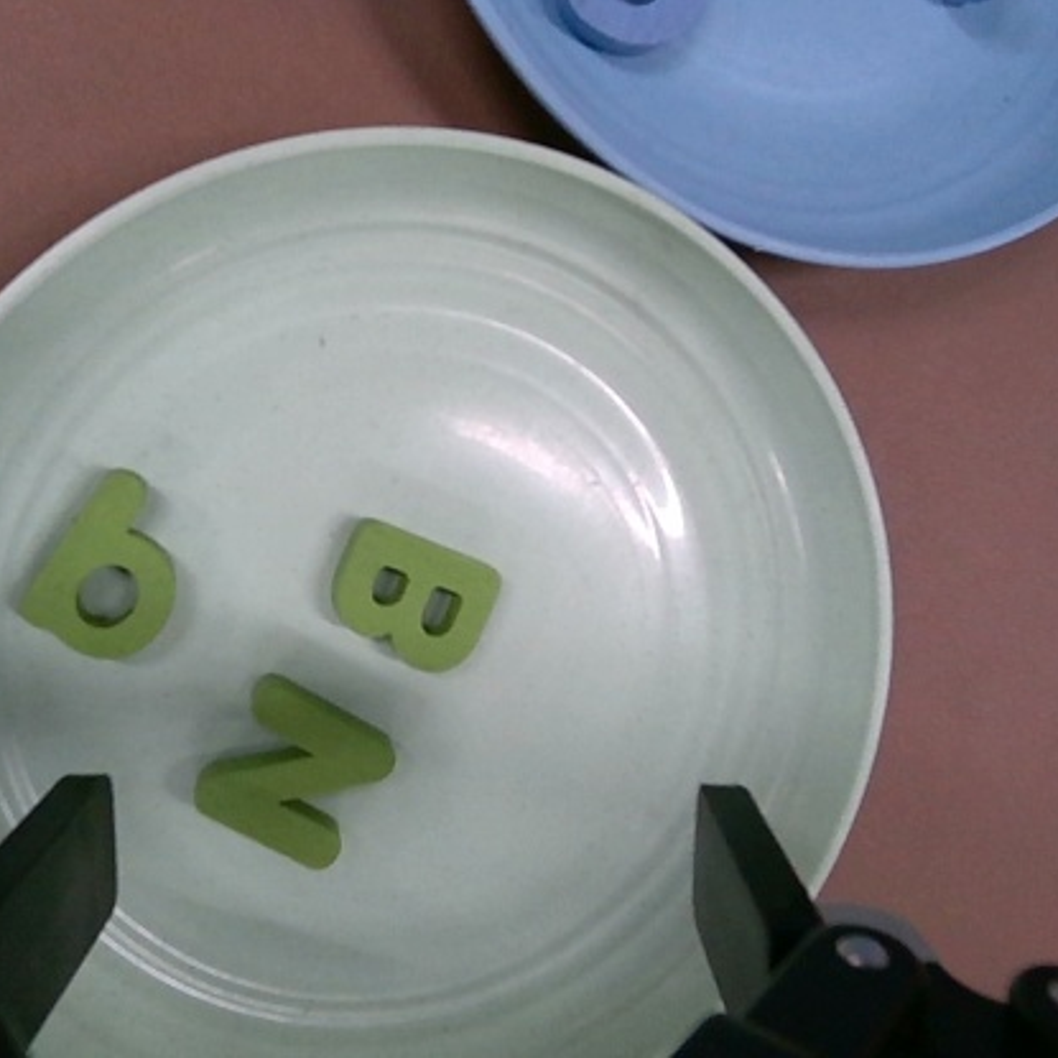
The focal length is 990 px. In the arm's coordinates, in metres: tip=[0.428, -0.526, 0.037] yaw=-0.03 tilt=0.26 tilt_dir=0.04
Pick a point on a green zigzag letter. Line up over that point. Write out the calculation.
Green zigzag letter: at (253, 796)
Where the gripper would land: (375, 762)
Gap right in the picture ≈ -0.024 m
Gap up in the picture ≈ -0.005 m
Picture right, in the arm's axes = (cos(yaw), sin(yaw)) = (cos(-0.03), sin(-0.03)) = (1.000, -0.030)
Picture up, in the arm's axes = (-sin(yaw), cos(yaw)) = (0.030, 1.000)
Move = gap right × picture right + gap up × picture up = -0.024 × (1.000, -0.030) + (-0.005) × (0.030, 1.000) = (-0.024, -0.004) m
Target = tip + move = (0.428, -0.526) + (-0.024, -0.004) = (0.404, -0.530) m
Length of the move = √((-0.024)² + (-0.004)²) = 0.024 m
Lined up to begin with (within 0.02 m)? 0.024 ≥ 0.02, so no
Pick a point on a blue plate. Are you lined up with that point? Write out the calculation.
Blue plate: at (837, 115)
Where the gripper would land: (375, 762)
Gap right in the picture ≈ 0.109 m
Gap up in the picture ≈ 0.132 m
Picture right, in the arm's axes = (cos(yaw), sin(yaw)) = (cos(-0.03), sin(-0.03)) = (1.000, -0.030)
Picture up, in the arm's axes = (-sin(yaw), cos(yaw)) = (0.030, 1.000)
Move = gap right × picture right + gap up × picture up = 0.109 × (1.000, -0.030) + 0.132 × (0.030, 1.000) = (0.113, 0.129) m
Target = tip + move = (0.428, -0.526) + (0.113, 0.129) = (0.541, -0.397) m
Length of the move = √(0.113² + 0.129²) = 0.171 m
Lined up (within 0.02 m)? 0.171 ≥ 0.02, so no
